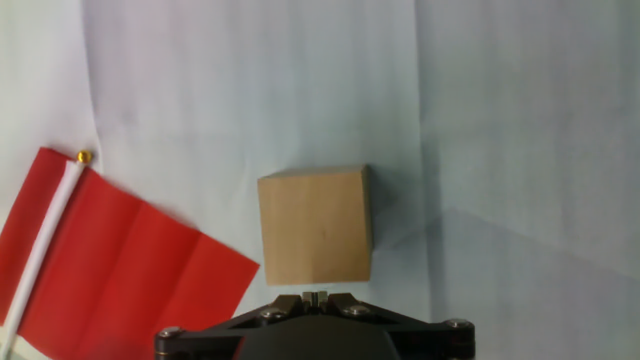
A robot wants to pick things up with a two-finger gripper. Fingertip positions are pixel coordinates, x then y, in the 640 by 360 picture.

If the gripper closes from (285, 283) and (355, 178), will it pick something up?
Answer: No

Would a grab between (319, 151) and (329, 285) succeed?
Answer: Yes

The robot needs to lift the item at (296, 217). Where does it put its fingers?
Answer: [[255, 223], [384, 215]]

